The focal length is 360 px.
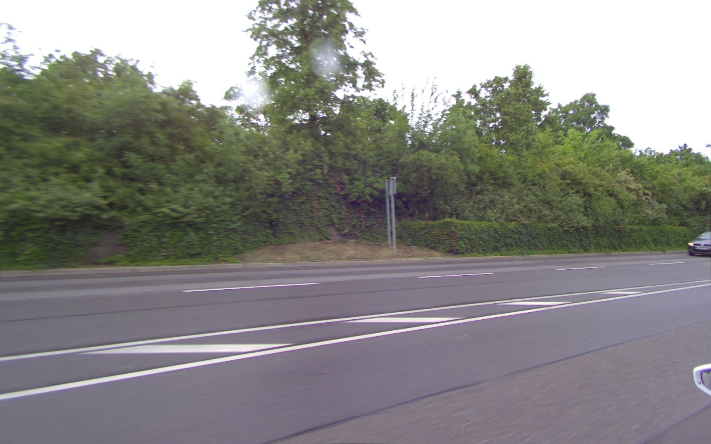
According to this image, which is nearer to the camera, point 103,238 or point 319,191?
point 103,238

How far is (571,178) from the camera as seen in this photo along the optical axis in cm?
2190

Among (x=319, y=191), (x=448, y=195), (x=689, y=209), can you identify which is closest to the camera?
(x=319, y=191)

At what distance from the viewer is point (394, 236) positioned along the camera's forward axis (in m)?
16.4

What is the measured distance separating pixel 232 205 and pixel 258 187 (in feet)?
3.53

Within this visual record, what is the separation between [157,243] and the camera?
35.4 ft

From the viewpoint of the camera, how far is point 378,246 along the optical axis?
49.4 ft

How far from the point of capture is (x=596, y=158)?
2553 centimetres

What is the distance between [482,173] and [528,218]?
10.7ft

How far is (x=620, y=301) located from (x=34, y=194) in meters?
14.0

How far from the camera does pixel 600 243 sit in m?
20.6

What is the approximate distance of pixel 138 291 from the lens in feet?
23.6

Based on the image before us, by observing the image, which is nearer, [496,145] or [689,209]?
[496,145]

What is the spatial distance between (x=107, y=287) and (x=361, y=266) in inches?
268

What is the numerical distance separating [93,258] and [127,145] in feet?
11.3

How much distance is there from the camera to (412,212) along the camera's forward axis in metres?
17.6

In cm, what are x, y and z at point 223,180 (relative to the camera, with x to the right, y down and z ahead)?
(-486, -155, 1309)

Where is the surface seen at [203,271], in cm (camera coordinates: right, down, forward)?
(-423, 122, 996)

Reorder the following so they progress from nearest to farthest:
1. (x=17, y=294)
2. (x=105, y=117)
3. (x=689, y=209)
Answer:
(x=17, y=294) → (x=105, y=117) → (x=689, y=209)

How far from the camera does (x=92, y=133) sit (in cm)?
1161

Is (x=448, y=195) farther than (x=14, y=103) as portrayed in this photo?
Yes

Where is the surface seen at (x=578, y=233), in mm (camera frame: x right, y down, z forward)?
(11937, 476, 19796)

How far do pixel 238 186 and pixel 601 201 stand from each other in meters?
20.4
